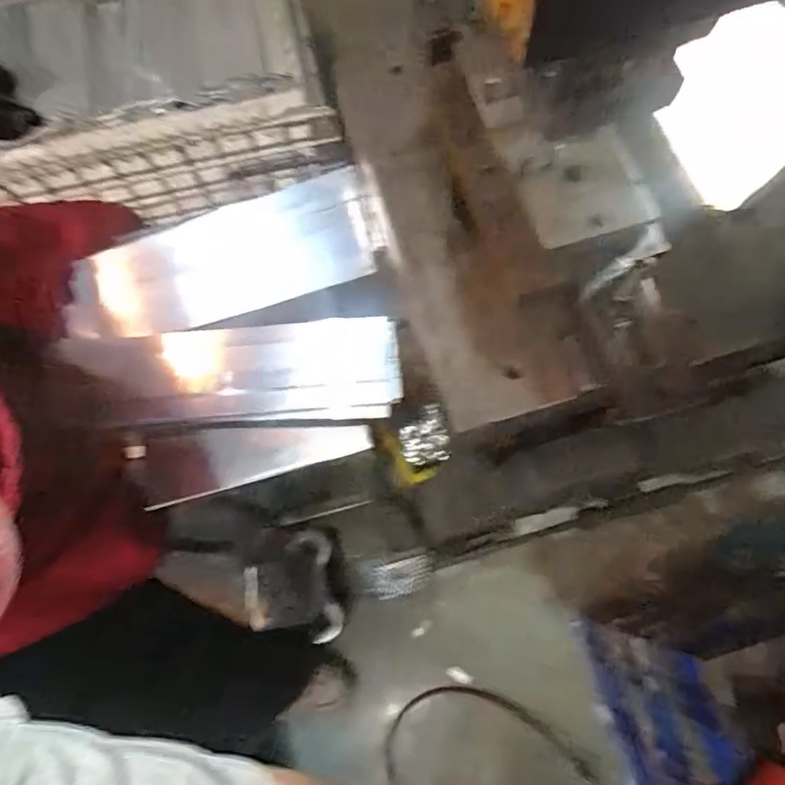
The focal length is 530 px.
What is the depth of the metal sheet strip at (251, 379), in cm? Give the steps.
Edge pixels: (61, 359), (396, 341)
Real span: about 32.8 cm
Apparent span = sqrt((396 - 61)^2 + (359 - 341)^2) = 335 px
Depth = focal length * real span / apparent span = 530 * 32.8 / 335 = 51.9 cm
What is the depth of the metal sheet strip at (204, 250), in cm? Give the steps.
Edge pixels: (66, 315), (369, 217)
Real span: about 36.4 cm
Apparent span = sqrt((369 - 66)^2 + (315 - 217)^2) = 318 px
Depth = focal length * real span / apparent span = 530 * 36.4 / 318 = 60.7 cm
